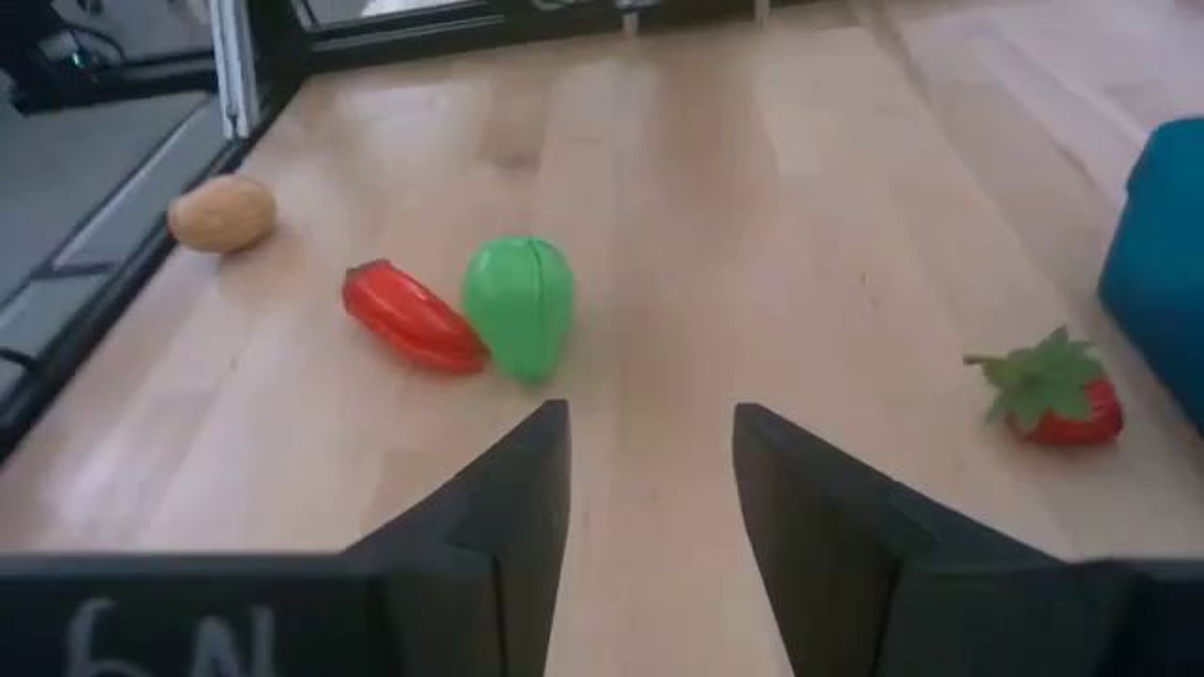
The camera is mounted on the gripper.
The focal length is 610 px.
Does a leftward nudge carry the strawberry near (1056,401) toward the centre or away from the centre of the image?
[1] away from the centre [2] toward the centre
[2]
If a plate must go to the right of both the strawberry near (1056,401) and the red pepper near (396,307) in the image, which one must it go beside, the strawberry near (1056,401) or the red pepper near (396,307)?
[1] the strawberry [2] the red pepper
[1]
